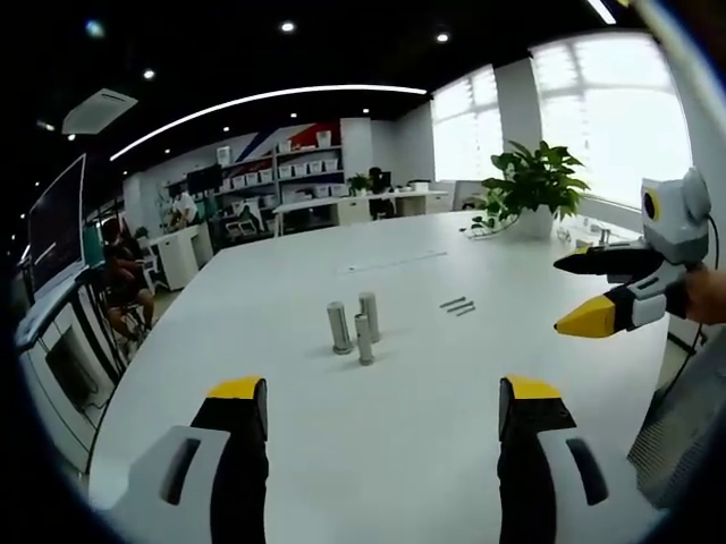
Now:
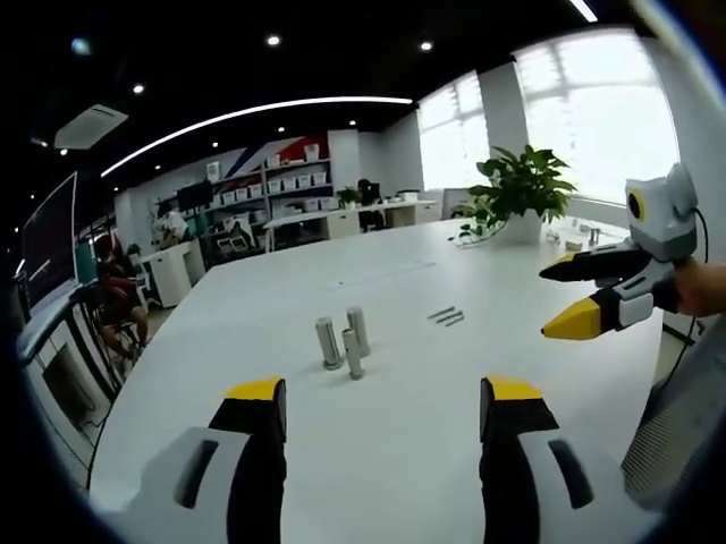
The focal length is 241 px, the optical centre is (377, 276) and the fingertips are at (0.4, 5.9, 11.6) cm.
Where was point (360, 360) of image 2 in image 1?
[371, 346]
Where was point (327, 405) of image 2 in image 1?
[336, 389]
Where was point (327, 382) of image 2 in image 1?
[336, 366]
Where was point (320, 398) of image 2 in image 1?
[329, 382]
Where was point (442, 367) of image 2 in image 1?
[454, 357]
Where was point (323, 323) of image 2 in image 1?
[335, 307]
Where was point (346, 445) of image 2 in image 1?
[355, 431]
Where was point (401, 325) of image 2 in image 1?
[412, 313]
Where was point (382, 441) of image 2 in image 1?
[392, 428]
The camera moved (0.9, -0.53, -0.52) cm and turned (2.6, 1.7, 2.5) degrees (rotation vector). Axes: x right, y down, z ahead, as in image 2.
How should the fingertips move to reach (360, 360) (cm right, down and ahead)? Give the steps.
Same point in image 1: (371, 346)
Lens distortion: small
With the camera's turn undone = (371, 346) rotated by (-2.6, -1.7, -2.5) degrees = (367, 358)
Parallax in x = 367 - 360 = 7 px, too small to triangulate
Estimated depth ≈ 25.9 cm
Right of the camera ≈ -1.9 cm
Down from the camera ≈ 9.5 cm
Offset = (right, down, depth) - fingertips = (-1.9, 9.5, 25.9) - (0.4, 5.9, 11.6) = (-2.3, 3.6, 14.3) cm
Between the fingers? no
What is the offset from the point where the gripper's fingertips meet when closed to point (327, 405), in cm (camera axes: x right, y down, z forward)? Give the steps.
Same point in image 1: (336, 389)
Lens distortion: too large to triangulate
Estimated depth ≈ 22.3 cm
Right of the camera ≈ -5.3 cm
Down from the camera ≈ 13.6 cm
Offset = (right, down, depth) - fingertips = (-5.3, 13.6, 22.3) - (0.4, 5.9, 11.6) = (-5.7, 7.7, 10.7) cm
Between the fingers? no
